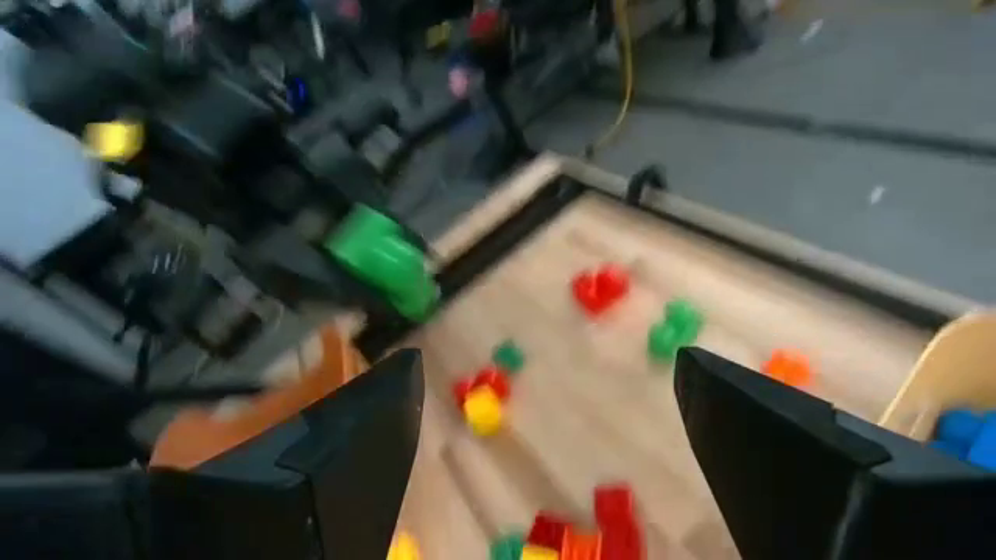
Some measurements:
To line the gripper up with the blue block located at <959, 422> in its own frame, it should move 279 mm right and 142 mm down.
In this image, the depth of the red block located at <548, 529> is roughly 433 mm.
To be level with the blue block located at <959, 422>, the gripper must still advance 174 mm.
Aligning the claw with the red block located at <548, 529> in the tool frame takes 24 mm right and 297 mm down.
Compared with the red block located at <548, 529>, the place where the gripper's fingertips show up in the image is higher.
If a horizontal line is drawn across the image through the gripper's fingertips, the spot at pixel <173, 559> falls below it.
